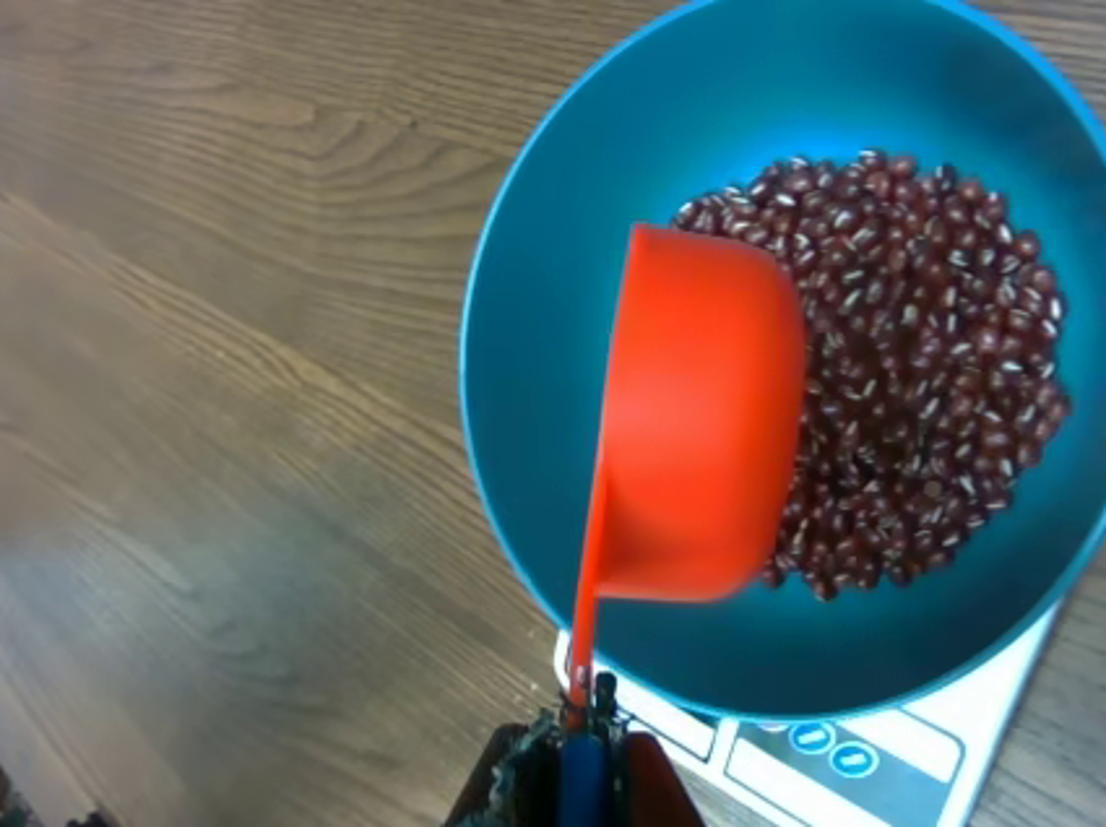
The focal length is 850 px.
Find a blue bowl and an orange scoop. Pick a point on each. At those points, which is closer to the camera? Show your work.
Blue bowl: at (750, 81), depth ≈ 21.6 cm
Orange scoop: at (698, 438), depth ≈ 11.8 cm
Depths: 11.8 < 21.6
Closer: orange scoop
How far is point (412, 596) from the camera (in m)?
0.397
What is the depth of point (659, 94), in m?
0.219
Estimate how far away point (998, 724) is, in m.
0.237
